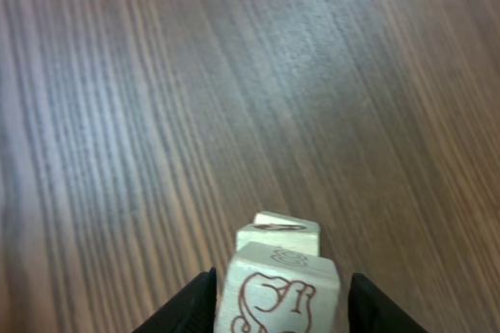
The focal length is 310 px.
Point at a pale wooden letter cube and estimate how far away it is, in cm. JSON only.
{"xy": [278, 309], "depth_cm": 8.2}
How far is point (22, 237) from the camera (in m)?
0.187
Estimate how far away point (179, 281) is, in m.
0.177
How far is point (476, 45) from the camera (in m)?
0.173
